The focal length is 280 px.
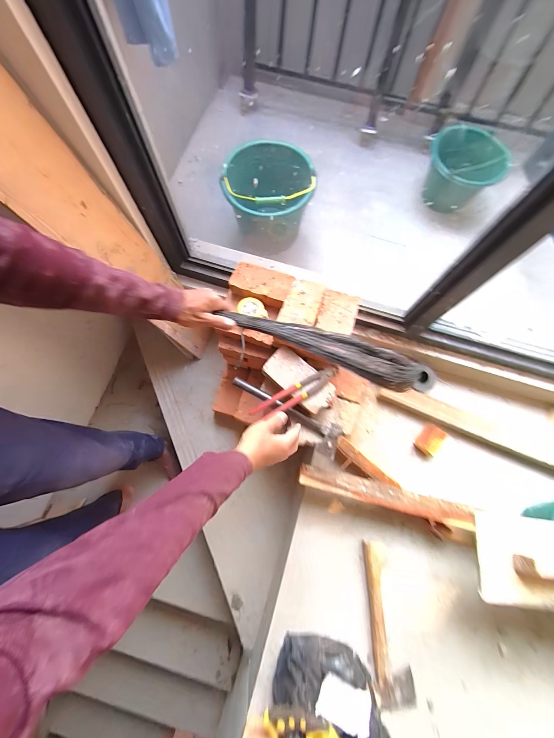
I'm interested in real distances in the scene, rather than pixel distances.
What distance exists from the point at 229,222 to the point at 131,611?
44.66 inches

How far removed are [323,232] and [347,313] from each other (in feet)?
1.959

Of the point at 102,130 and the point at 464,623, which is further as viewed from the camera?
the point at 464,623

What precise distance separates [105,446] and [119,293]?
402 millimetres

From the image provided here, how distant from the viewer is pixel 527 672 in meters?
0.610

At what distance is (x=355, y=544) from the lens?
709mm

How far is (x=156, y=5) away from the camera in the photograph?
1.678 ft

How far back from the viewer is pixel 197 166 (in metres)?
1.108

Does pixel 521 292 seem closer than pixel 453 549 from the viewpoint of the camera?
No

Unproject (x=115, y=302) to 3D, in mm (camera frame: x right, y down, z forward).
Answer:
(-241, -99, 420)

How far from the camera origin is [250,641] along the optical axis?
2.513ft

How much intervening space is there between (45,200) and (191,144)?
88.2 centimetres

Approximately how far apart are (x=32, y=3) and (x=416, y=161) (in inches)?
49.59

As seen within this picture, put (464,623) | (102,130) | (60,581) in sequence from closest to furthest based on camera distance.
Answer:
(60,581), (102,130), (464,623)

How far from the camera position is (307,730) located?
546mm

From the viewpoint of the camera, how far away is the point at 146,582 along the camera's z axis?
276 millimetres

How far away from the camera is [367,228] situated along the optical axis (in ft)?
3.597

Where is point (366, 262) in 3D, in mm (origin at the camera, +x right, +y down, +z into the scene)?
(348, -412, 1091)

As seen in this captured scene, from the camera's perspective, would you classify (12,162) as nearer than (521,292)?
Yes

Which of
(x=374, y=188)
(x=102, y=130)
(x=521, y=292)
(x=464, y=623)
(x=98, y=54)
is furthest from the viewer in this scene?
(x=374, y=188)

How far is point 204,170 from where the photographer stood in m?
1.116

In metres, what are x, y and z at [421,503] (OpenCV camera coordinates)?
(0.338, 0.315, 0.660)

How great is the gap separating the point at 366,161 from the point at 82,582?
1487mm
